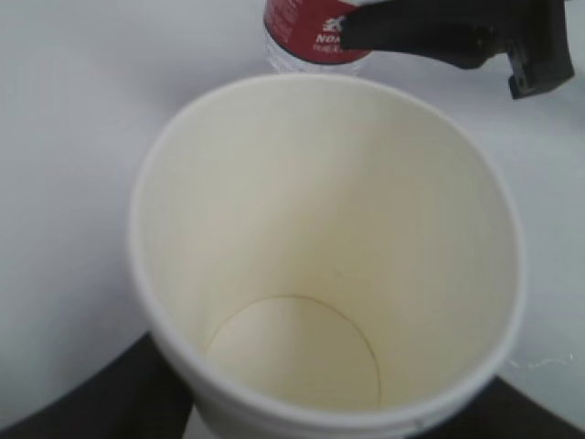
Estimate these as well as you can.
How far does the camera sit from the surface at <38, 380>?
15.1 cm.

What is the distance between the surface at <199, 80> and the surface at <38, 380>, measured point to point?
My estimate is 19.4 cm.

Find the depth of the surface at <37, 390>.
Approximately 14.9 cm.

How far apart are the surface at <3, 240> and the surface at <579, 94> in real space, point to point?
About 42.6 cm.

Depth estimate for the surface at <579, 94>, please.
It's 38.4 cm away.

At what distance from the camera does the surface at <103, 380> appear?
The depth is 8.0 cm.

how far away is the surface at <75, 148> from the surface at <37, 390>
About 11.9 cm.

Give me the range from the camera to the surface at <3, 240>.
The depth is 18.3 cm.

